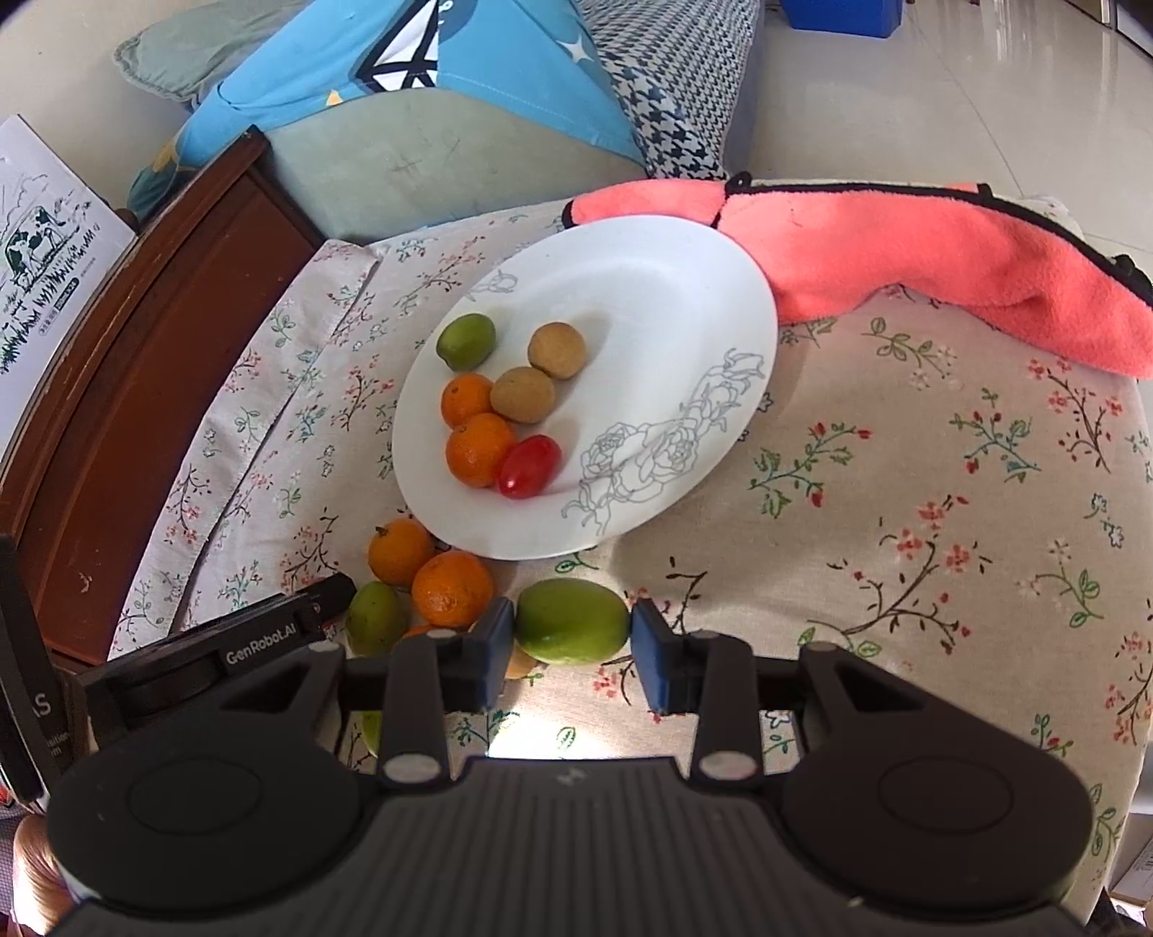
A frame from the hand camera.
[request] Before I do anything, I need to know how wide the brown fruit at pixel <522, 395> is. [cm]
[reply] 2.9cm
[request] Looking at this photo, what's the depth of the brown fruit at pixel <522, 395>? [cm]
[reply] 23.8cm
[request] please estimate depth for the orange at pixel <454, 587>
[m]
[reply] 0.208m
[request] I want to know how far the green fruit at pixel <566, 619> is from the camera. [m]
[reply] 0.132m
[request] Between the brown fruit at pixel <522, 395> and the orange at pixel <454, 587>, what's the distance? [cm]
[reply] 9.0cm
